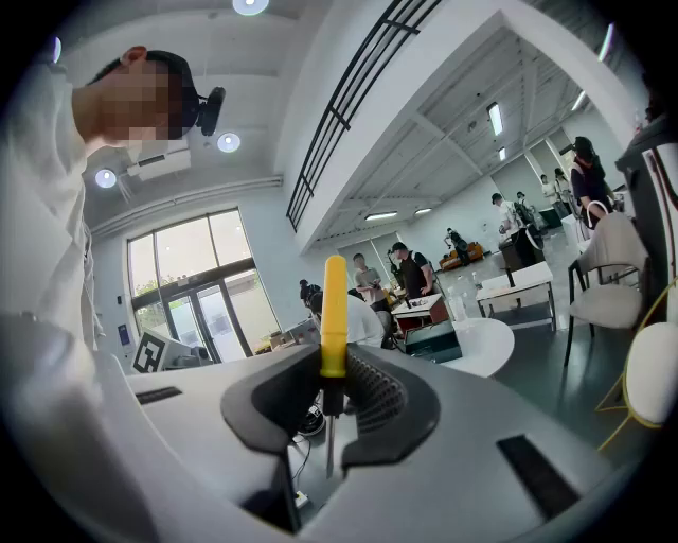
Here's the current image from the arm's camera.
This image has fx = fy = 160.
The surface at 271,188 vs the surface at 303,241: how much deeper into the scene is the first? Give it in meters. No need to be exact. Around 0.7 m deeper.
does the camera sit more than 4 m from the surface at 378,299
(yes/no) No
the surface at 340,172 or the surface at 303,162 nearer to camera The surface at 340,172 is nearer.
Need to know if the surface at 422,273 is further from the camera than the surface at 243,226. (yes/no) No
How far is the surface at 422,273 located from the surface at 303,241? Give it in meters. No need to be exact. Just about 2.9 m.
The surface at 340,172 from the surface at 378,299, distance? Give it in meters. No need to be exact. About 2.1 m.
